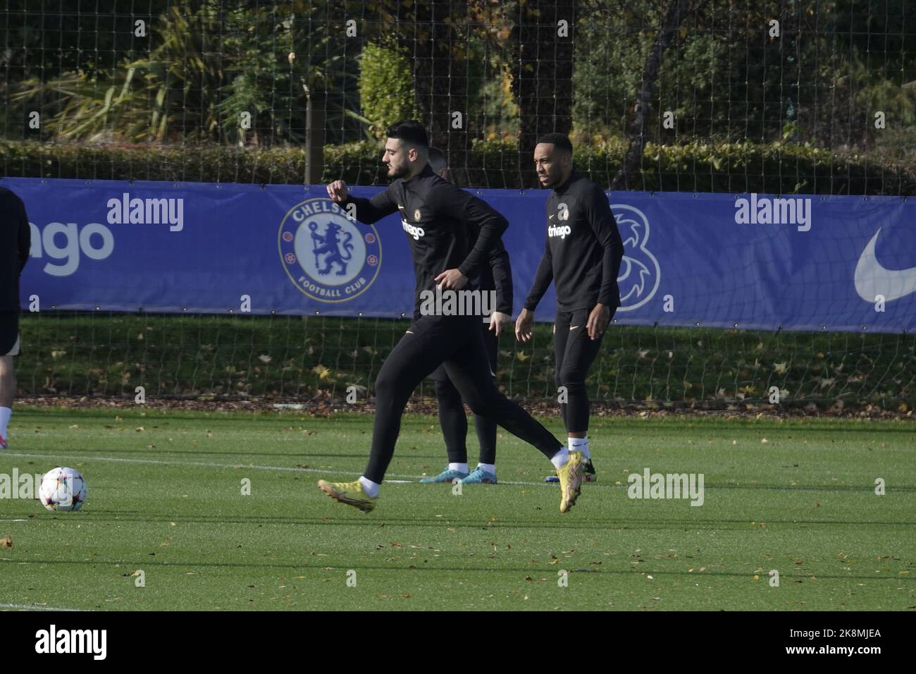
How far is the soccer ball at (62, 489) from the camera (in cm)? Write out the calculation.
Opposite edges: (38, 489), (87, 489)
True span ≈ 26.9 cm
Span in pixels = 87 - 38 = 49 px
Focal length ≈ 3040 px
Depth = focal length * true span / span in pixels = 3040 * 26.9 / 49 = 1668.9 cm
